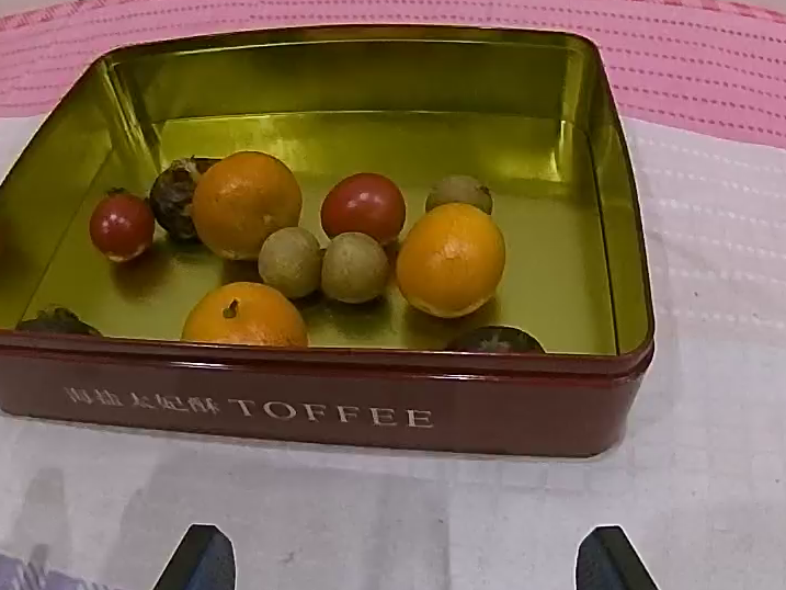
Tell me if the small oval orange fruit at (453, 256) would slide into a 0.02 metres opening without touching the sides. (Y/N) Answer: N
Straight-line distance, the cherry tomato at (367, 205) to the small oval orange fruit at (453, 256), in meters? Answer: 0.042 metres
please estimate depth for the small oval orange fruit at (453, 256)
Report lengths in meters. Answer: 0.217 metres
